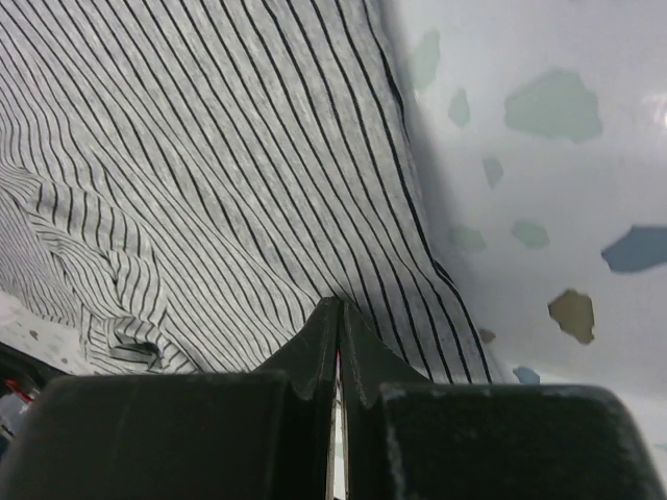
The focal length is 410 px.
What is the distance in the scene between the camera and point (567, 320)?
0.116m

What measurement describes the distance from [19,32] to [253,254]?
0.112 metres

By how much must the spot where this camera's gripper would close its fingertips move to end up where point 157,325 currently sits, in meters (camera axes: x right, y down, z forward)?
(-0.092, 0.017, 0.058)

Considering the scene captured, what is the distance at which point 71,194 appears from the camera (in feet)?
0.607

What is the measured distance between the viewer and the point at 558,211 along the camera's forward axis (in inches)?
3.92

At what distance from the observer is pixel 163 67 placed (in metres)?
0.124

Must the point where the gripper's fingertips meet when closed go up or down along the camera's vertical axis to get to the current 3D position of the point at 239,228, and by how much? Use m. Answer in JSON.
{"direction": "up", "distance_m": 0.028}

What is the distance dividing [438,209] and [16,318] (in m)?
0.398

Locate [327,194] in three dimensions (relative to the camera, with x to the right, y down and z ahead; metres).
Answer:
(-0.004, -0.019, 0.125)

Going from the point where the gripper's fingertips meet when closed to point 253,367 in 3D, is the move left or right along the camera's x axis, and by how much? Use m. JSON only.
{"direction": "left", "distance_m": 0.040}

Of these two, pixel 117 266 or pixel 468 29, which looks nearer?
pixel 468 29

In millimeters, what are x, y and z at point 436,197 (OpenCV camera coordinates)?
(26, -16, 112)

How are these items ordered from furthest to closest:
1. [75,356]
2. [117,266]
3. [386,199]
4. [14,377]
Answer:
1. [14,377]
2. [75,356]
3. [117,266]
4. [386,199]

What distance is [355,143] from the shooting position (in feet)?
0.366

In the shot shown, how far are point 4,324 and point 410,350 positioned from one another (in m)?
0.414

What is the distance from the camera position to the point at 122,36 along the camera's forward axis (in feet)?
0.406

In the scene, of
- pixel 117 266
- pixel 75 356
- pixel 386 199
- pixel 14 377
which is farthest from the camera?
pixel 14 377

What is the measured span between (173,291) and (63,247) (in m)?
0.075

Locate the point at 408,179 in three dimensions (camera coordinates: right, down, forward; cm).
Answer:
(1.8, -2.1, 11.1)

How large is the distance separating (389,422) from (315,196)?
0.101 meters

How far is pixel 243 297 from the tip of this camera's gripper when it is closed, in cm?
4.6

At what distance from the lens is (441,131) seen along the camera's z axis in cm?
10.1

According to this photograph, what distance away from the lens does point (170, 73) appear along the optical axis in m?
0.124

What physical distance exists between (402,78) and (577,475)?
0.295ft

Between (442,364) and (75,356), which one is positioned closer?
(442,364)

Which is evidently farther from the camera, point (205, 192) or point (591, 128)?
point (205, 192)

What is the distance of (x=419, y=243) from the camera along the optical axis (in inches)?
4.78
